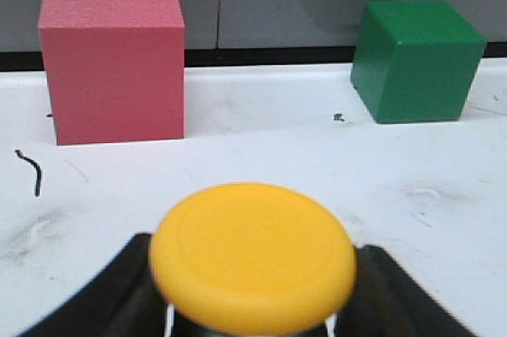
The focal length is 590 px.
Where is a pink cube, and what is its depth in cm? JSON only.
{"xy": [111, 29], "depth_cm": 24.7}
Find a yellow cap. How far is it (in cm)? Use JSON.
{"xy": [253, 259], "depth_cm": 10.1}
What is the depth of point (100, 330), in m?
0.082
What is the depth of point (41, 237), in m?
0.230
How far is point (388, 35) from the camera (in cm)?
29.7
